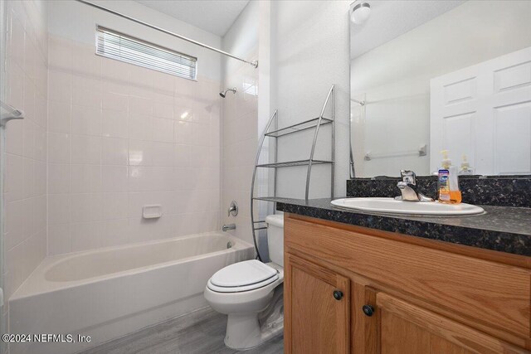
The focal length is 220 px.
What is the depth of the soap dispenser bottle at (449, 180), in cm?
81.2
